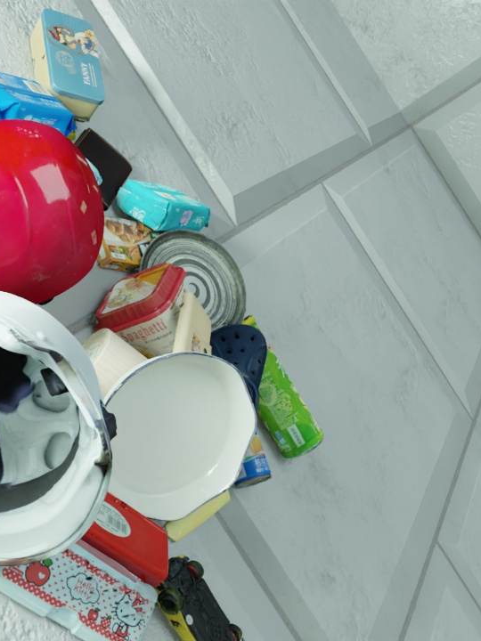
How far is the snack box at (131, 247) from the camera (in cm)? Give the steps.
Edge pixels: (104, 225), (158, 234)
True size parallel to the image plane: about 8.0 cm
Apparent size = sqrt((158 - 104)^2 + (234 - 225)^2) = 55 px
Focal length: about 820 px
Depth = focal length * true size / apparent size = 820 * 8.0 / 55 = 119.3 cm
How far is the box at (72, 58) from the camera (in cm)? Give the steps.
Edge pixels: (58, 11), (75, 120)
True size parallel to the image plane: about 16.4 cm
Apparent size = sqrt((75 - 58)^2 + (120 - 11)^2) = 110 px
Depth = focal length * true size / apparent size = 820 * 16.4 / 110 = 122.3 cm
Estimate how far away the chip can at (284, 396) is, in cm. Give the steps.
Edge pixels: (266, 353), (321, 442)
True size parallel to the image plane: about 15.7 cm
Apparent size = sqrt((321 - 266)^2 + (442 - 353)^2) = 105 px
Depth = focal length * true size / apparent size = 820 * 15.7 / 105 = 122.6 cm
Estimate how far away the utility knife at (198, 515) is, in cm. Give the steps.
Edge pixels: (166, 534), (231, 499)
True size parallel to the image plane: about 9.2 cm
Apparent size = sqrt((231 - 166)^2 + (534 - 499)^2) = 74 px
Depth = focal length * true size / apparent size = 820 * 9.2 / 74 = 101.9 cm
